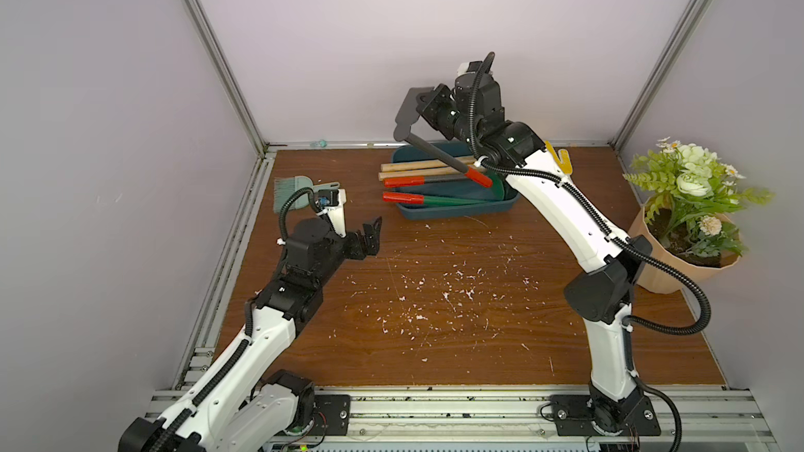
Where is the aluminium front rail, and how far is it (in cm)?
(420, 424), 74.3 cm
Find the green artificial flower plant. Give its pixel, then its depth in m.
(691, 196), 0.733 m
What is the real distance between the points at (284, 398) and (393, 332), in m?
0.288
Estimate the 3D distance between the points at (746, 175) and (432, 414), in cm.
77.4
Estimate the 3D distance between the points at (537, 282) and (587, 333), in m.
0.322
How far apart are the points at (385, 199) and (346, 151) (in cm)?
32.4
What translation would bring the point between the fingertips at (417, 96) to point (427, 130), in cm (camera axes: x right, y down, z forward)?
1.9, 7.4, -3.7
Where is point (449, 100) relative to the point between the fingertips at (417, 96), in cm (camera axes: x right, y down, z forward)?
5.7, 2.5, -8.6
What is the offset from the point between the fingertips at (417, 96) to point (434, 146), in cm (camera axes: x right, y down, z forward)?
3.8, 9.6, 7.0
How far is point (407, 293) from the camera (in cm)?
91.8
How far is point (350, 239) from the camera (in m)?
0.706
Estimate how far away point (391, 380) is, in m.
0.799
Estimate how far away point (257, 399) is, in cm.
60.3
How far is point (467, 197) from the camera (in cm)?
108.0
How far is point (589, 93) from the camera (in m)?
1.103
